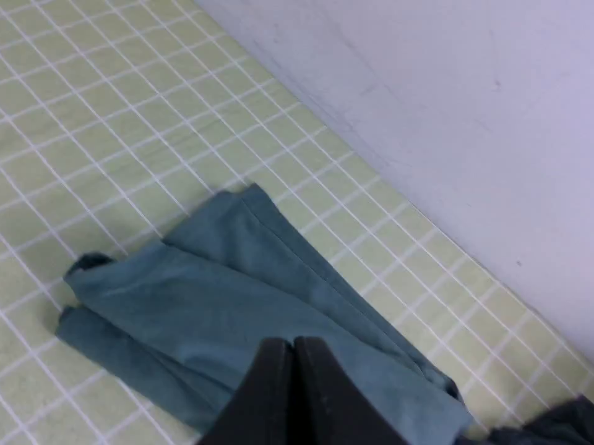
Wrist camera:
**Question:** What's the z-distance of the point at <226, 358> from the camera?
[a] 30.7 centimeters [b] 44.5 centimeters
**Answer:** [b]

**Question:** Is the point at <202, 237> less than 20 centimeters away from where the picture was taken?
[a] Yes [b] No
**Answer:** [b]

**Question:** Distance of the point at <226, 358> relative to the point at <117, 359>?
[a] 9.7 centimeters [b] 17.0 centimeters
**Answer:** [a]

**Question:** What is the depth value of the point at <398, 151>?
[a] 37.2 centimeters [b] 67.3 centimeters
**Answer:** [b]

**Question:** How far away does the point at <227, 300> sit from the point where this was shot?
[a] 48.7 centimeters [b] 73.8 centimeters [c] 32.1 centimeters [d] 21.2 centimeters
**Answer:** [a]

